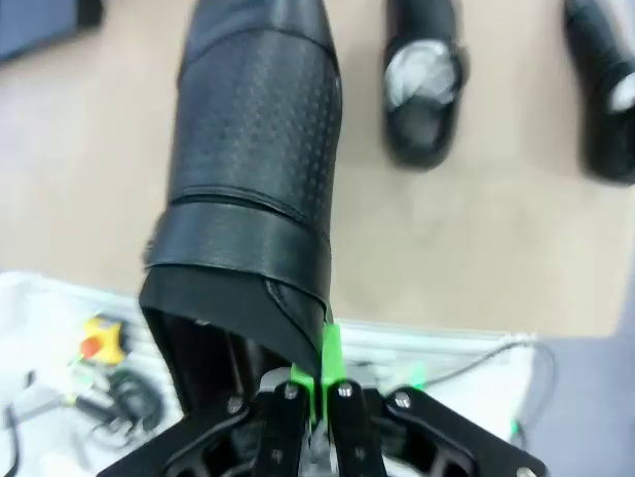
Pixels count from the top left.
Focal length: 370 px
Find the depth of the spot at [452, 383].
53.4 centimeters.

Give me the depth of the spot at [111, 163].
45.3 centimeters.

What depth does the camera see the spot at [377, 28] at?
37.3 centimeters.

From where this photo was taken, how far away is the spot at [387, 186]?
40.3 centimeters.

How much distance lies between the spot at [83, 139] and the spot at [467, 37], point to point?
52.3 centimeters.

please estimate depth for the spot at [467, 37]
35.9 centimeters.

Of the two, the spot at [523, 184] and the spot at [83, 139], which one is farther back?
The spot at [83, 139].

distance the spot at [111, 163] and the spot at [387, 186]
36.6 centimeters.

